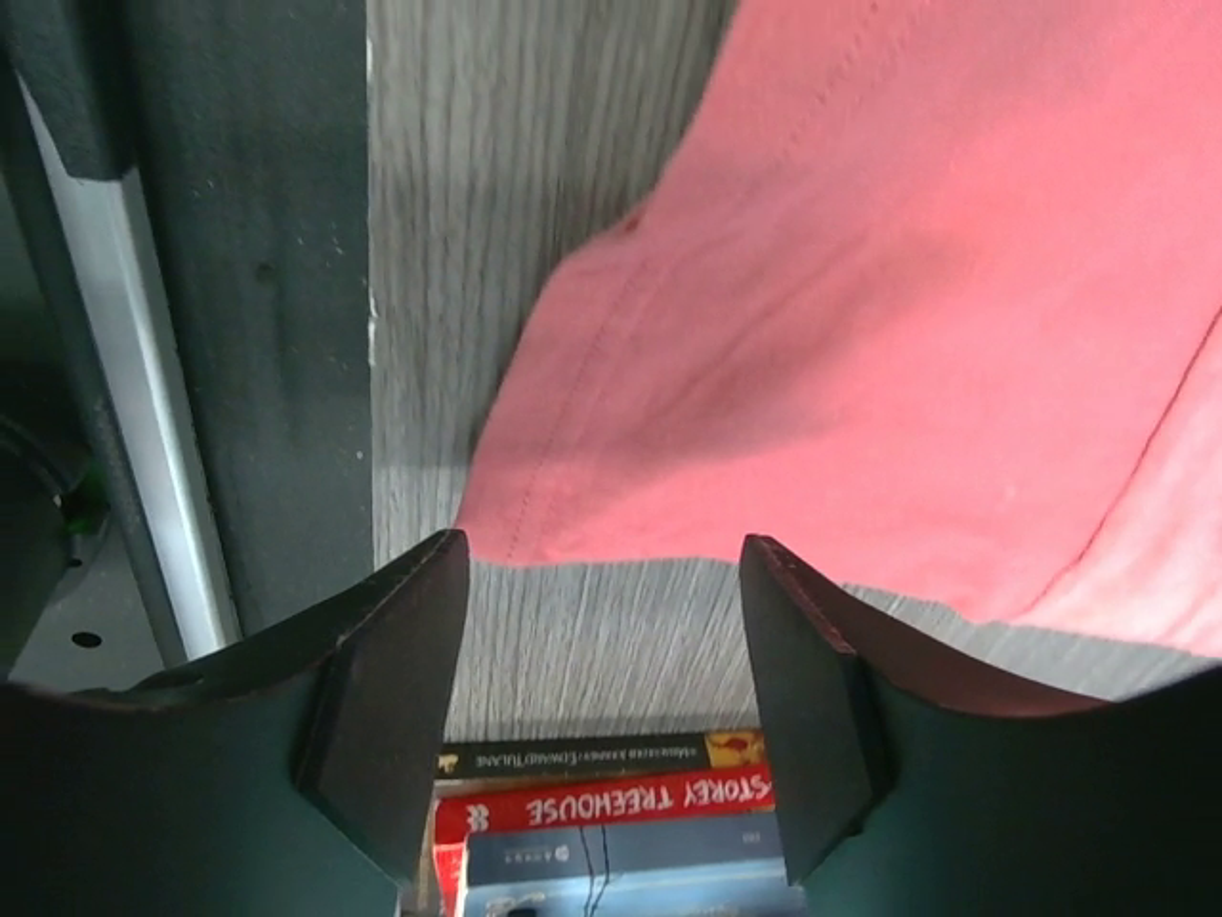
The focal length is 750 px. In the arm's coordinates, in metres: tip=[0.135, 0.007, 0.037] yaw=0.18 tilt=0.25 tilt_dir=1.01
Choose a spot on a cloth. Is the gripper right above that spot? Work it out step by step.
Cloth: at (898, 333)
Going straight down, the gripper lands at: (583, 471)
Offset right in the picture ≈ 0.069 m
Offset up in the picture ≈ 0.028 m
Picture right, in the arm's axes = (cos(yaw), sin(yaw)) = (cos(0.18), sin(0.18)) = (0.984, 0.179)
Picture up, in the arm's axes = (-sin(yaw), cos(yaw)) = (-0.179, 0.984)
Move = offset right * picture right + offset up * picture up = 0.069 * (0.984, 0.179) + 0.028 * (-0.179, 0.984) = (0.063, 0.040) m
New position = tip + move = (0.135, 0.007) + (0.063, 0.040) = (0.198, 0.047) m
Length of the move = sqrt(0.063^2 + 0.040^2) = 0.075 m
Lined up (within 0.02 m)? 0.075 >= 0.02, so no
